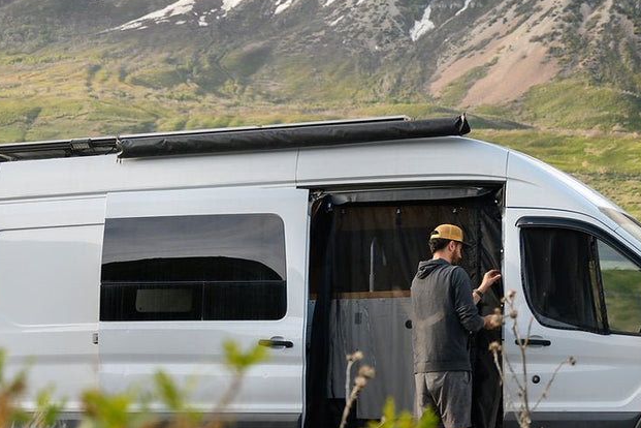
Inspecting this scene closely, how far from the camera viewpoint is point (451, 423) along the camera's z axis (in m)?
7.46

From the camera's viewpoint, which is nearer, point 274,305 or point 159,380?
point 159,380

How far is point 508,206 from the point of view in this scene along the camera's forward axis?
8.20 metres

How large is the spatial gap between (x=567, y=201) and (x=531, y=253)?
0.49 metres

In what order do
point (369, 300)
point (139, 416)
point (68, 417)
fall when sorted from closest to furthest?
point (139, 416), point (68, 417), point (369, 300)

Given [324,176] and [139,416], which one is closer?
[139,416]

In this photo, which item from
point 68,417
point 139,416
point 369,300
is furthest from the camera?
point 369,300

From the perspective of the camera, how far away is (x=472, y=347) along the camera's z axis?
8543 mm

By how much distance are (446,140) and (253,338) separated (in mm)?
2180

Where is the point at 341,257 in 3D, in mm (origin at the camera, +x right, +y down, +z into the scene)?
(188, 389, 9455)

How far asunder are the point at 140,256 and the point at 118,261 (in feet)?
0.64

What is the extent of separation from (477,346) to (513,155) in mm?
1569

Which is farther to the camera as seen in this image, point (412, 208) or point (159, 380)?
point (412, 208)

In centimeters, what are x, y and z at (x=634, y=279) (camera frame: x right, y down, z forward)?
(238, 50, 795)

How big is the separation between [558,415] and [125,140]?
4.09 metres

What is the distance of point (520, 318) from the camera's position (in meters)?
7.84

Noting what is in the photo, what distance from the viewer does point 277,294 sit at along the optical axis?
847 cm

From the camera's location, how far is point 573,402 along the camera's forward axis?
7.83 meters

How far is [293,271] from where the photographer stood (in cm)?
845

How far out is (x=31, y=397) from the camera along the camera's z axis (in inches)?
283

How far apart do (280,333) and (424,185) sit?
162cm

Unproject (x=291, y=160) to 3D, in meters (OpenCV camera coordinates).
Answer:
(-0.23, -0.43, 8.64)

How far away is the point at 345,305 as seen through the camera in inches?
366
